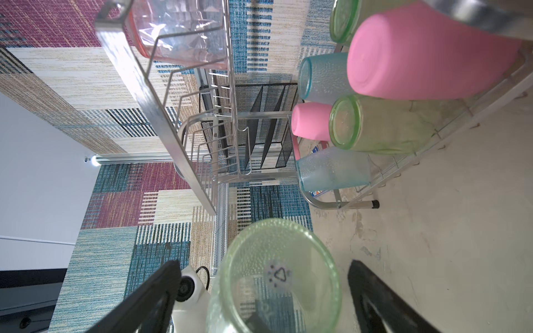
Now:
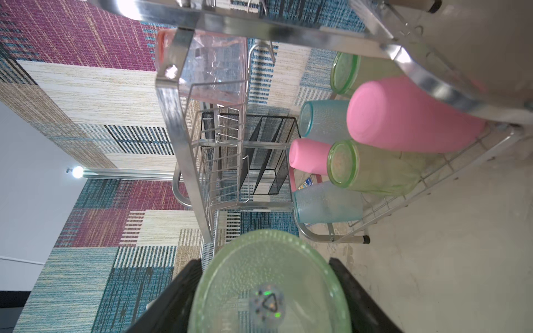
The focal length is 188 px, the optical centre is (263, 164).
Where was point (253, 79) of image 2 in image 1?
[249, 43]
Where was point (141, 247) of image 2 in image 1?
[158, 225]
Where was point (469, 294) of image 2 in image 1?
[485, 252]
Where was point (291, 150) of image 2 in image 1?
[293, 117]
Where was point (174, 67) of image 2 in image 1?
[119, 6]
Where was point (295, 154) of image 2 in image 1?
[297, 121]
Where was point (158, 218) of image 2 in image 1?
[171, 198]
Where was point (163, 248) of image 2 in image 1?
[179, 225]
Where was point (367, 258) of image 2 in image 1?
[377, 223]
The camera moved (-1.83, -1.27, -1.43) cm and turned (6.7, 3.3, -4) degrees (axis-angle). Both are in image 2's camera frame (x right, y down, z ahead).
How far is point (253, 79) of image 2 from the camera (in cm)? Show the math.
Same point in image 1: (249, 43)
Lens distortion: small, but non-square pixels can throw off triangulation
Depth ~ 54.2 cm
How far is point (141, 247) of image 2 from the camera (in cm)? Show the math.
Same point in image 1: (158, 225)
Lens distortion: small
Without the rotation = (158, 225) rotated by (-6.7, -3.3, 4) degrees = (133, 244)
Parallax in x = 133 - 141 = -8 px, too small to triangulate
Depth ~ 73.6 cm
